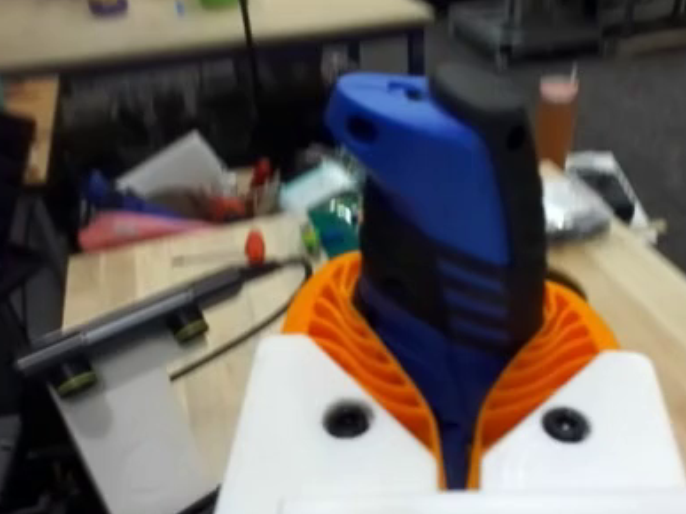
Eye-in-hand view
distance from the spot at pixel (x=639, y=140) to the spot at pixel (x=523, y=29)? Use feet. Roughly 4.7 feet.
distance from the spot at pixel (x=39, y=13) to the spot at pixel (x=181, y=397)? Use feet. Roughly 7.0 feet.
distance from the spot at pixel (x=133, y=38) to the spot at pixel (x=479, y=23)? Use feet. Roughly 8.2 feet.
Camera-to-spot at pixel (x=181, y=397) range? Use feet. The spot at pixel (x=181, y=397) sits about 2.4 feet away.
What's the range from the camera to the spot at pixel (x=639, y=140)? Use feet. The spot at pixel (x=639, y=140) sits about 9.2 feet away.
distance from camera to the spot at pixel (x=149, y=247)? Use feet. Maybe 3.2 feet.
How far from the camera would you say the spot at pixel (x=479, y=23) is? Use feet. Close to 13.1 feet.
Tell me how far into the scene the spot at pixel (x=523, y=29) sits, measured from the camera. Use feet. Maybe 12.8 feet.
